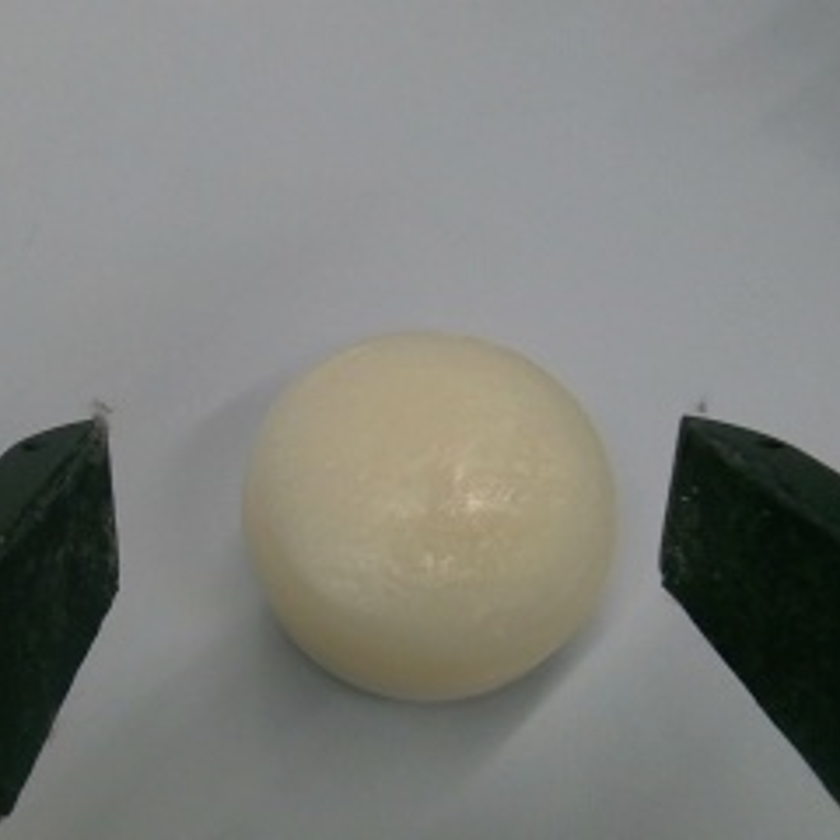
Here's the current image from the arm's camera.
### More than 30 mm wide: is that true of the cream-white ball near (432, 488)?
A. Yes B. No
A.

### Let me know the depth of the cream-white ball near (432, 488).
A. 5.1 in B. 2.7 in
A.

